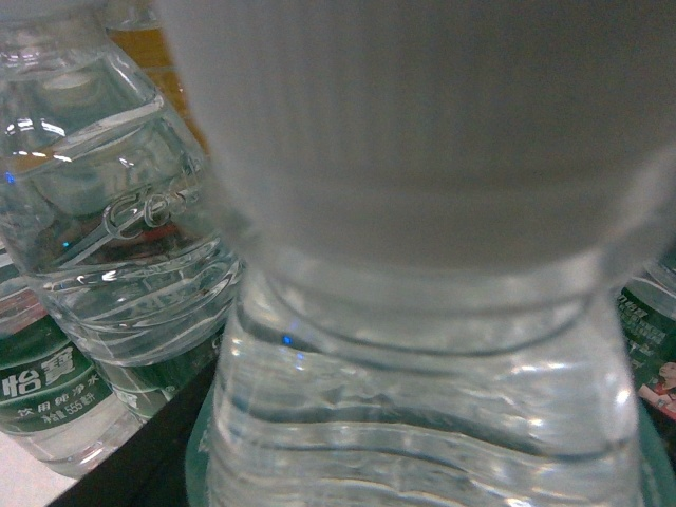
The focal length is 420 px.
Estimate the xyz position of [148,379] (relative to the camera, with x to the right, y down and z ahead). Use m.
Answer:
(-0.064, 0.038, 0.136)

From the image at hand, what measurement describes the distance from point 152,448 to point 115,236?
63 millimetres

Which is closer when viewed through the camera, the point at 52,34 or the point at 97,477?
the point at 97,477

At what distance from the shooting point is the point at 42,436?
6.97 inches

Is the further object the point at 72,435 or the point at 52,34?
the point at 72,435

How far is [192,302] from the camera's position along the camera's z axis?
0.129 meters

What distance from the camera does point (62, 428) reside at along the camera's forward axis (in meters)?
0.177

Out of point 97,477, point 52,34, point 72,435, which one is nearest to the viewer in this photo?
point 97,477

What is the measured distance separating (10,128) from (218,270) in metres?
0.062

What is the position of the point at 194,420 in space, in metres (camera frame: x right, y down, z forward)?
(-0.027, 0.028, 0.074)

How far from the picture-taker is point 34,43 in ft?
0.294

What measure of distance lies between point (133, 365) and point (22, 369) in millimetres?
54

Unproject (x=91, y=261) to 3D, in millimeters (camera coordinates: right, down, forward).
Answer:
(-69, 0, 113)

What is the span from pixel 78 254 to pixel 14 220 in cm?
1.6

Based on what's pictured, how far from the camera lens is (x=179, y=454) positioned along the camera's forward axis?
70 mm

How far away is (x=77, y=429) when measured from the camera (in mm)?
182

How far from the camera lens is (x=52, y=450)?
0.188 m

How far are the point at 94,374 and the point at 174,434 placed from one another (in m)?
0.127

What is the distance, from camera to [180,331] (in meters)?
0.130

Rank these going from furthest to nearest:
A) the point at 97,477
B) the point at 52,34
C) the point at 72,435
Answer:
the point at 72,435 → the point at 52,34 → the point at 97,477

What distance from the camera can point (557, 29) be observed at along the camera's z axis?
0.560 ft
